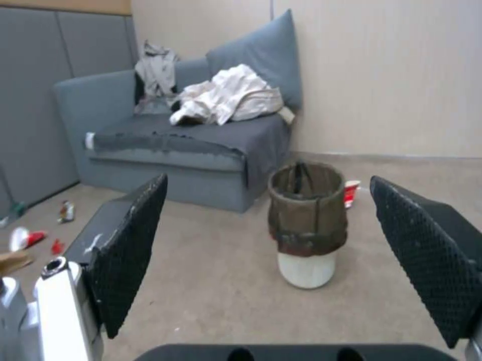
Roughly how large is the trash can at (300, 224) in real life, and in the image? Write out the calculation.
True size: about 23.7 cm
Edge pixels: (268, 224), (347, 224)
Size in the image = 347 - 268 = 79 px
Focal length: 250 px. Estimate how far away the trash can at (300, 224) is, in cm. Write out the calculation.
Depth = focal length * true size / size in the image = 250 * 23.7 / 79 = 75.0 cm
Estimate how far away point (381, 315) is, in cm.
68.2
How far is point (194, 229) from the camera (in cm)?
113.5
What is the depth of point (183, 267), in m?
0.937
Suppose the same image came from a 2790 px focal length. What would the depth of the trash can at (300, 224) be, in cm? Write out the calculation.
Depth = focal length * true size / size in the image = 2790 * 23.7 / 79 = 837.0 cm
